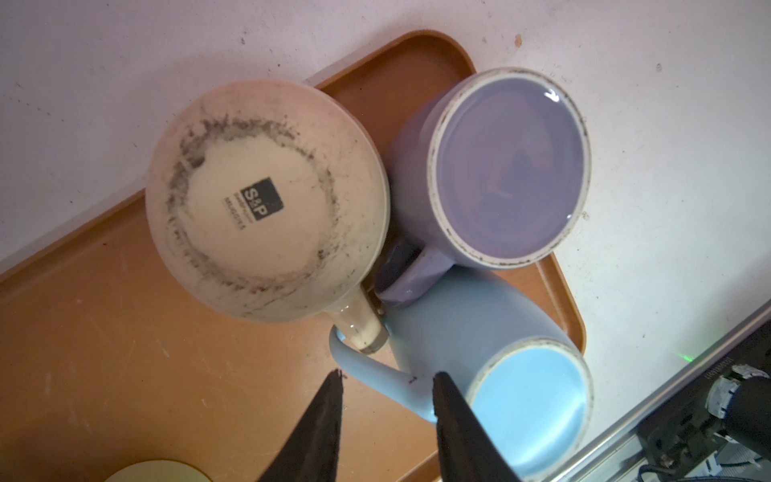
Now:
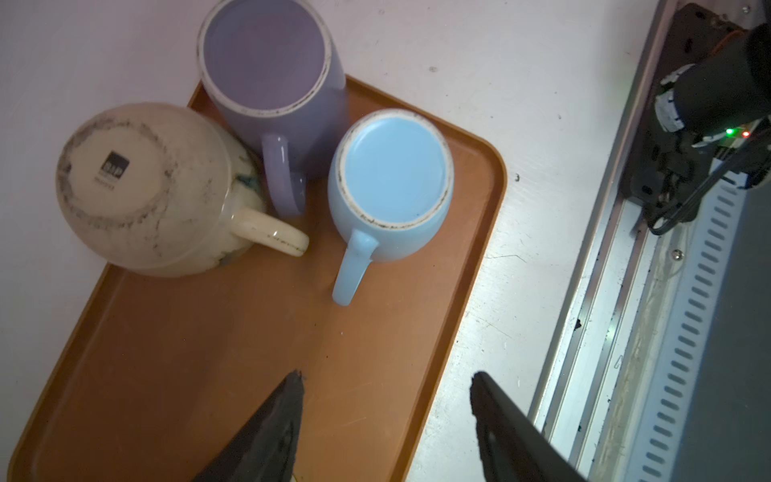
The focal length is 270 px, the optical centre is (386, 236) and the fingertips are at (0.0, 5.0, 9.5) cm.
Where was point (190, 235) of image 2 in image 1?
[292, 316]
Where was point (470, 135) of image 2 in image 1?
[573, 306]
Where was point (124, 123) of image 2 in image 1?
[306, 153]
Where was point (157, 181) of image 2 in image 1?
[304, 256]
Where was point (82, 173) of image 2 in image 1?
[213, 182]
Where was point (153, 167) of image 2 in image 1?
[309, 235]
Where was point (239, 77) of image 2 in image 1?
[459, 176]
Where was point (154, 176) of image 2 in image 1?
[304, 247]
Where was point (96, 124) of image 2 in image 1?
[269, 126]
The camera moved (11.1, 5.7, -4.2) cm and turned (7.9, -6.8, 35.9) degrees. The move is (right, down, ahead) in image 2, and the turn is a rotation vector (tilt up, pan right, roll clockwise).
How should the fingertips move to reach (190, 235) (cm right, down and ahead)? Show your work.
Match in image 1: (292, 316)
Lens distortion: small
Without the rotation = (292, 316) rotated by (-7.9, 6.8, -35.9) degrees = (398, 387)
Disparity in x = 398 - 190 = 208 px
Pixels from centre = 398 - 386 = 12 px
Depth = (focal length * move right - pixels from centre * move ahead) / disparity = (270 * 11.1 - 12 * (-4.2)) / 208 = (2997 - (-50.4)) / 208 = 3047.4 / 208 = 14.7 cm
Right of the camera = (x - centre x) * depth / focal length = (190 - 386) * 14.7 / 270 = -10.7 cm
Down from the camera = (y - centre y) * depth / focal length = (235 - 236) * 14.7 / 270 = -0.1 cm
Offset = (right, down, depth) - fingertips = (-10.7, -0.1, 14.7) - (0.0, 5.0, 9.5) = (-10.7, -5.1, 5.2) cm
Would the fingertips close on that exact spot? no
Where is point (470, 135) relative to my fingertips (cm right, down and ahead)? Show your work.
Match in image 1: (573, 306)
Lens distortion: small
Without the rotation = (573, 306) rotated by (-7.9, 6.8, -35.9) degrees = (645, 203)
Disparity in x = 645 - 470 = 175 px
Pixels from centre = 645 - 386 = 259 px
Depth = (focal length * move right - pixels from centre * move ahead) / disparity = (270 * 11.1 - 259 * (-4.2)) / 175 = (2997 - (-1087.8)) / 175 = 4084.8 / 175 = 23.3 cm
Right of the camera: about 7.2 cm
Down from the camera: about -8.2 cm
Offset = (right, down, depth) - fingertips = (7.2, -8.2, 23.3) - (0.0, 5.0, 9.5) = (7.2, -13.2, 13.8) cm
Would the fingertips close on that exact spot? no
